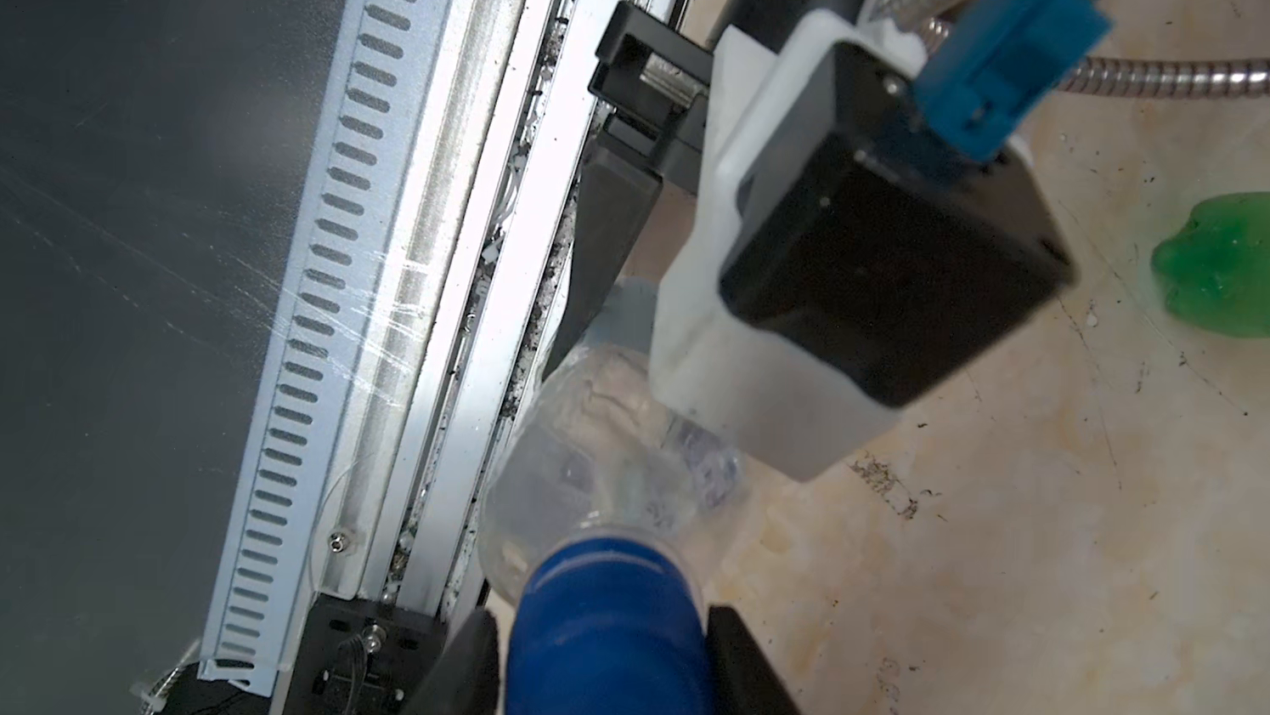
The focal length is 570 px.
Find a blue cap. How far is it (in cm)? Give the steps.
Pixel: (607, 693)
Edge pixels: (505, 667), (709, 667)
Apparent size = 709 - 505 = 204 px
True size ≈ 3.0 cm
Depth = focal length · true size / apparent size = 570 · 3.0 / 204 = 8.4 cm
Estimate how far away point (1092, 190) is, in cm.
27.6
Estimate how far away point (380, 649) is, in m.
0.31
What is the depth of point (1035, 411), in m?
0.30
